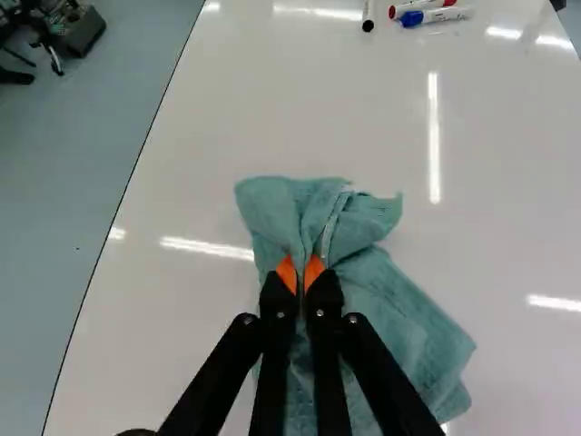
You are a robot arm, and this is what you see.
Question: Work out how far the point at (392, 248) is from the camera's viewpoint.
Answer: Approx. 21.8 cm

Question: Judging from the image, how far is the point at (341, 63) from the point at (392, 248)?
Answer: Approx. 26.3 cm

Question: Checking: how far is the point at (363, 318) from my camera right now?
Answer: Approx. 12.4 cm

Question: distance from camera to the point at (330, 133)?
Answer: Approx. 26.1 cm

